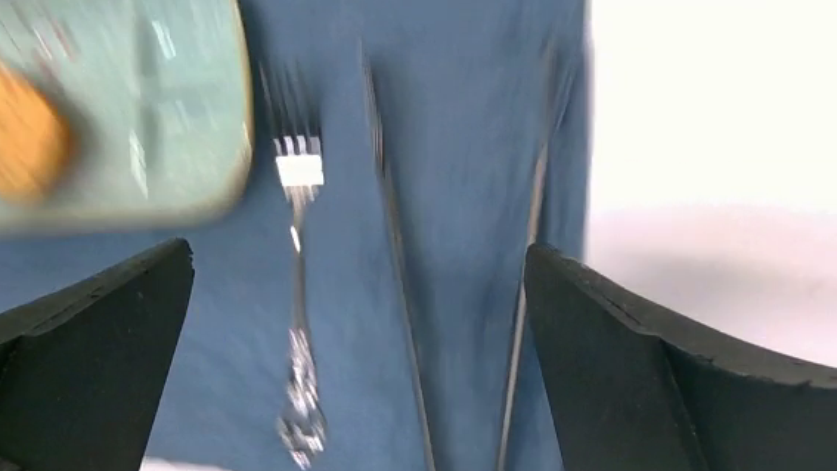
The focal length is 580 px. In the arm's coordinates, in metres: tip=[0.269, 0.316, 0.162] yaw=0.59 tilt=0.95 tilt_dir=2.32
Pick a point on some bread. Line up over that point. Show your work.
Bread: at (11, 126)
Spot straight below the gripper: (431, 238)
Offset right in the image: about -0.217 m
Offset up in the image: about 0.059 m
Image right, in the arm's axes = (cos(yaw), sin(yaw)) = (cos(0.59), sin(0.59)) = (0.831, 0.556)
Image up, in the arm's axes = (-sin(yaw), cos(yaw)) = (-0.556, 0.831)
Move = offset right * image right + offset up * image up = -0.217 * (0.831, 0.556) + 0.059 * (-0.556, 0.831) = (-0.213, -0.072) m
Target = tip + move = (0.269, 0.316) + (-0.213, -0.072) = (0.056, 0.244) m
Length of the move = sqrt((-0.213)^2 + (-0.072)^2) = 0.225 m
Lined up already (within 0.02 m)? 0.225 >= 0.02, so no
